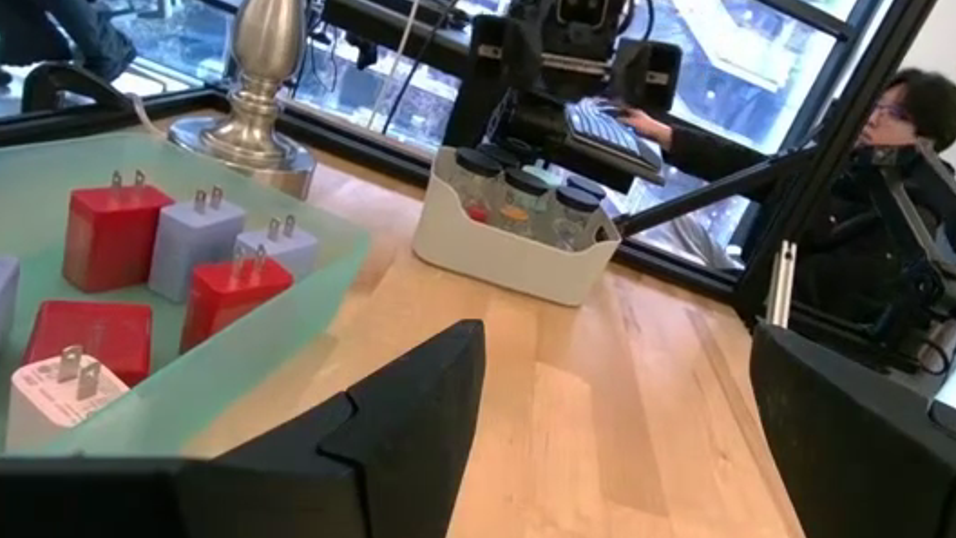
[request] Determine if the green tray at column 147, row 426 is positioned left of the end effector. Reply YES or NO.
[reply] YES.
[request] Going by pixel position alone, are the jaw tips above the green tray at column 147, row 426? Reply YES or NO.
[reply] YES.
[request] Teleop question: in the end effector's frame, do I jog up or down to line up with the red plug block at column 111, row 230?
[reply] down
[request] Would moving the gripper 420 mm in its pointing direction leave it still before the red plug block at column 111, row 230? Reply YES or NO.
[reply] NO.
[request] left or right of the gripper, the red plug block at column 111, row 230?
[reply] left
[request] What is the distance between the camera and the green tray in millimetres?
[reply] 241
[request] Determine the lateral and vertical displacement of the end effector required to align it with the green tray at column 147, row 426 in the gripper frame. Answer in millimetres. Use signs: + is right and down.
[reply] -182, 98
